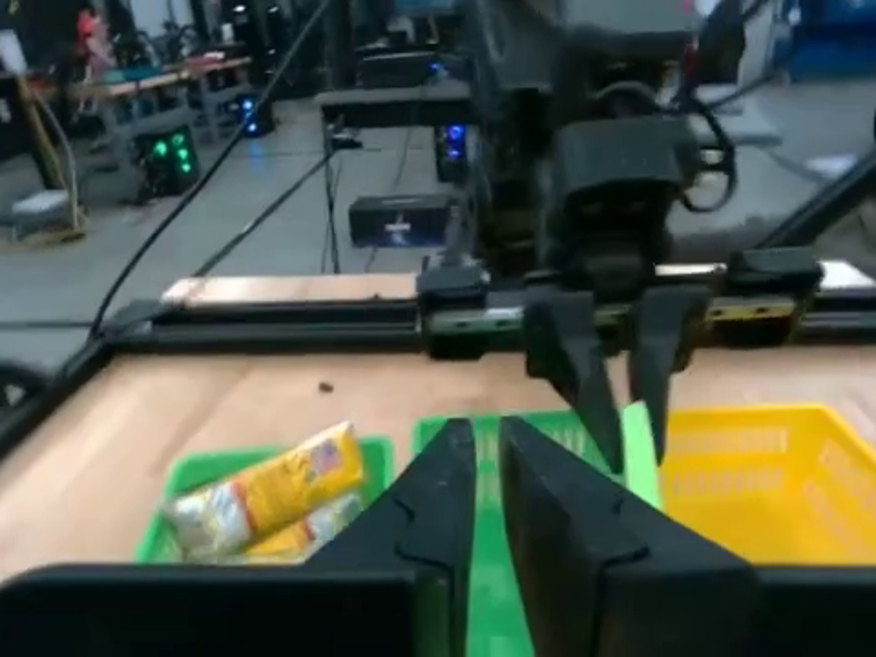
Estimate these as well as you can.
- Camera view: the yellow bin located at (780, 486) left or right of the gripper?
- Right
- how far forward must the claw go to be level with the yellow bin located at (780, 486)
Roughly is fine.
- 18 cm
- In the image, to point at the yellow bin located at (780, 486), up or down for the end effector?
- Down
